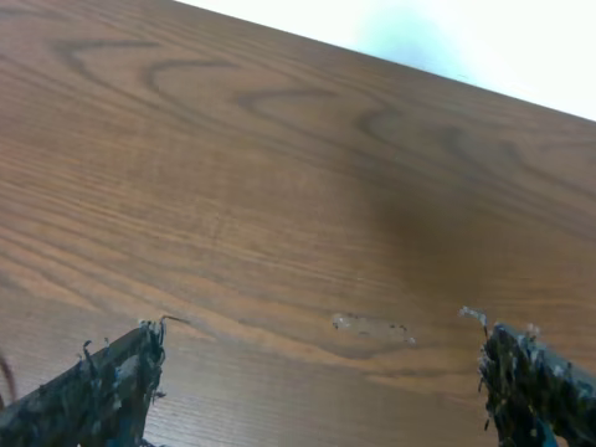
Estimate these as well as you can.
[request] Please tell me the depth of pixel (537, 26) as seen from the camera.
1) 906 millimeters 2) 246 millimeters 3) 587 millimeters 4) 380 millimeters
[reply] 4
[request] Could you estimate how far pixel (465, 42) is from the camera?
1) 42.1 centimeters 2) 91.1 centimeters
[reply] 1
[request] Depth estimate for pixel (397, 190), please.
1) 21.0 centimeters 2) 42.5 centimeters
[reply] 2
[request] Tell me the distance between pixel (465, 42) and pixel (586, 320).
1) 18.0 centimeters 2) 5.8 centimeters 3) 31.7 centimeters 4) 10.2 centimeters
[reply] 3
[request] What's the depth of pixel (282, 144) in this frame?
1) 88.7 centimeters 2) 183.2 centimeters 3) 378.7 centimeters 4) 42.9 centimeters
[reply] 4
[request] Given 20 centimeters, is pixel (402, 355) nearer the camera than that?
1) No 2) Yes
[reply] 1
